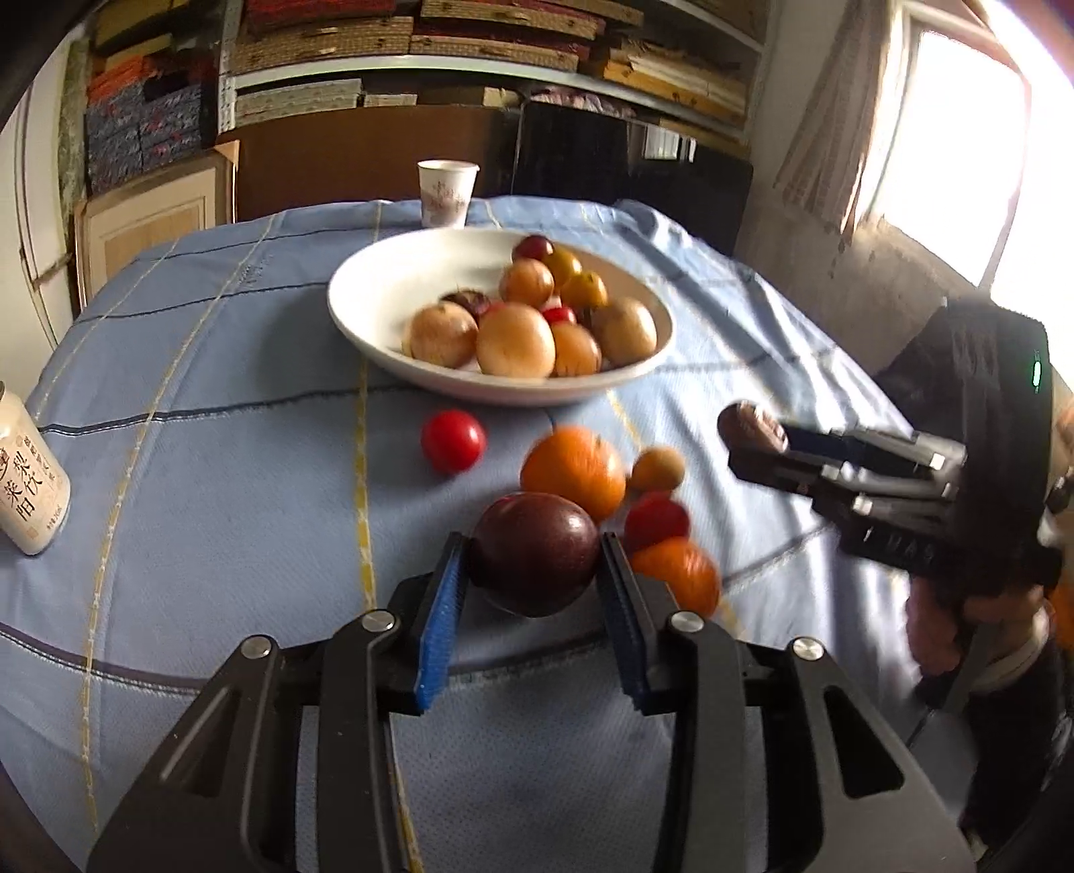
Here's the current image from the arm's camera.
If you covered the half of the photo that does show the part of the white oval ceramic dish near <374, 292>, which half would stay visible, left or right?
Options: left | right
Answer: right
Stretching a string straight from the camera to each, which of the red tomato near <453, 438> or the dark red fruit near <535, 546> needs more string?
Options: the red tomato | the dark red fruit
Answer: the red tomato
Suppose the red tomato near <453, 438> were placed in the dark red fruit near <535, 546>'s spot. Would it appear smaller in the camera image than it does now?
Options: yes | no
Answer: no
